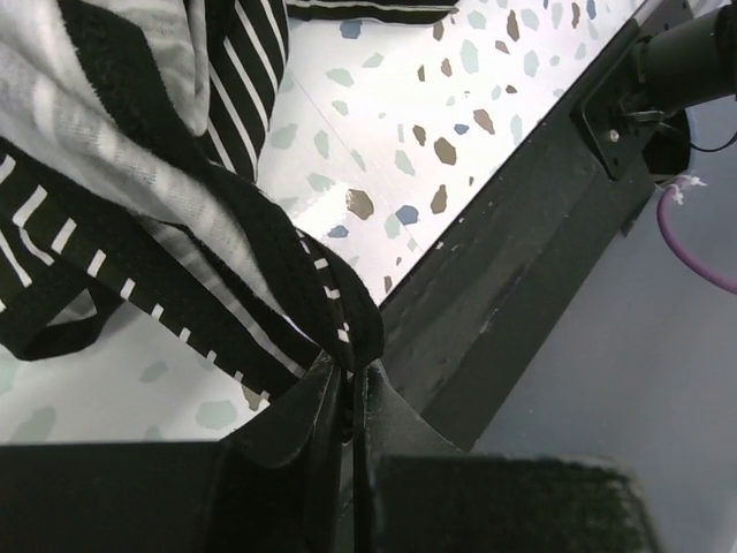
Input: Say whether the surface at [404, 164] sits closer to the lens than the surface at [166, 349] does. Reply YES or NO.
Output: NO
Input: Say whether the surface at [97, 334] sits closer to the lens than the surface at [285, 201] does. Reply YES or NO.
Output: YES
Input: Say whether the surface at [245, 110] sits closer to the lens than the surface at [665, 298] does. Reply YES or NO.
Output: YES
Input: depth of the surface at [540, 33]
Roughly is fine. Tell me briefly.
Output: It's roughly 13 in from the lens.
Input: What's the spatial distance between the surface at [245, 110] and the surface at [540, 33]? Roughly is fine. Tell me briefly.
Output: Looks like 10 in.
